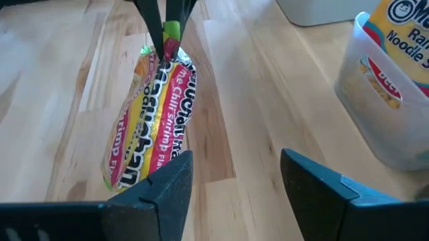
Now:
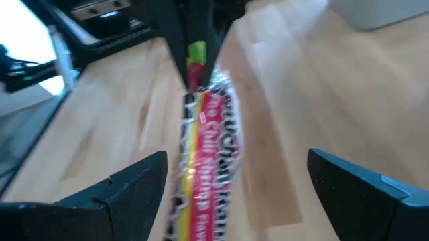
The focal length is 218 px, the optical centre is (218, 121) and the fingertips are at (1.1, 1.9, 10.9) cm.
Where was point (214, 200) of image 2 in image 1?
[172, 145]
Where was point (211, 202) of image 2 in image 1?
[169, 146]
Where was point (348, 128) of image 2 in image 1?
[278, 107]
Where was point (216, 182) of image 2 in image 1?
[174, 132]
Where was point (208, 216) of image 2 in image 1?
[165, 156]
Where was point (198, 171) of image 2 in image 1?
[162, 122]
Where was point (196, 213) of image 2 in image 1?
[158, 152]
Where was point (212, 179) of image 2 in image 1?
[172, 130]
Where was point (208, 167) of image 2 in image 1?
[170, 121]
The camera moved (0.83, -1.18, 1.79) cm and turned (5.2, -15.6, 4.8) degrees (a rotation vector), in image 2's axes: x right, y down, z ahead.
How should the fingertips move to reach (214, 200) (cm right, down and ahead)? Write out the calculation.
Match in image 1: (172, 145)
Lens distortion: small
Corrected for the turn = (172, 145) rotated by (-5.2, 15.6, -4.8) degrees = (235, 166)
Disparity in y = 166 − 200 = -34 px
Pixels from centre = 166 − 121 = 45 px
Depth = (focal length × move down − pixels from centre × move ahead) / disparity = (218 × (-1.18) − 45 × 1.79) / (-34) = (-257.24 − 80.55) / (-34) = -337.79 / (-34) = 9.9 cm
Right of the camera = (x − centre x) × depth / focal length = (214 − 218) × 9.9 / 218 = -0.2 cm
Down from the camera = (y − centre y) × depth / focal length = (200 − 121) × 9.9 / 218 = 3.6 cm
Offset = (right, down, depth) − fingertips = (-0.2, 3.6, 9.9) − (1.1, 1.9, 10.9) = (-1.3, 1.7, -1.0) cm
Between the fingers? maybe
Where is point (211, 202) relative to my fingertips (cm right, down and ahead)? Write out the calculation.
Match in image 1: (169, 146)
Lens distortion: small
Corrected for the turn = (169, 146) rotated by (-5.2, 15.6, -4.8) degrees = (232, 167)
Disparity in y = 167 − 202 = -35 px
Pixels from centre = 167 − 121 = 46 px
Depth = (focal length × move down − pixels from centre × move ahead) / disparity = (218 × (-1.18) − 46 × 1.79) / (-35) = (-257.24 − 82.34) / (-35) = -339.58 / (-35) = 9.7 cm
Right of the camera = (x − centre x) × depth / focal length = (211 − 218) × 9.7 / 218 = -0.3 cm
Down from the camera = (y − centre y) × depth / focal length = (202 − 121) × 9.7 / 218 = 3.6 cm
Offset = (right, down, depth) − fingertips = (-0.3, 3.6, 9.7) − (1.1, 1.9, 10.9) = (-1.4, 1.7, -1.2) cm
Between the fingers? maybe
